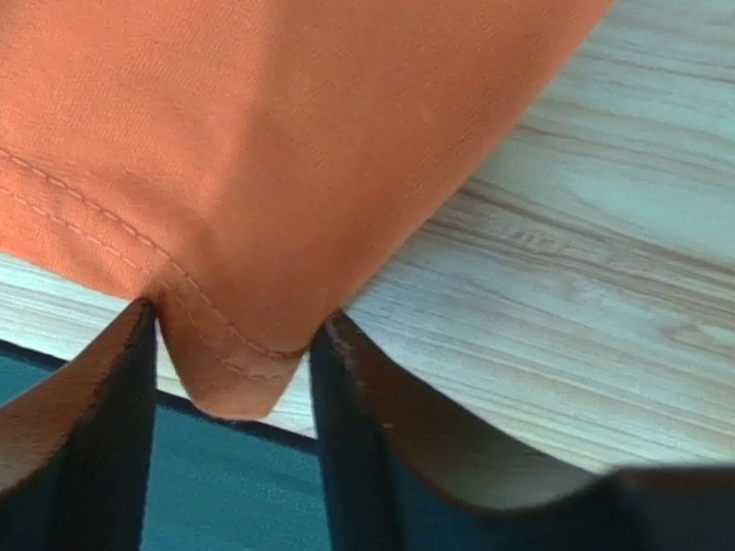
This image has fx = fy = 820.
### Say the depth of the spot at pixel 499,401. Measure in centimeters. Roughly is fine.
16 cm

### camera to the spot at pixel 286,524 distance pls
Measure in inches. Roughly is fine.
7 in

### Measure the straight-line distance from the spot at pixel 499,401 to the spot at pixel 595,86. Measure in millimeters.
65 mm

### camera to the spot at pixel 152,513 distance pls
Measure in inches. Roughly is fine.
7 in

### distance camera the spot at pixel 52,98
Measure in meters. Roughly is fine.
0.12 m

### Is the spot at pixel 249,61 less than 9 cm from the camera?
No

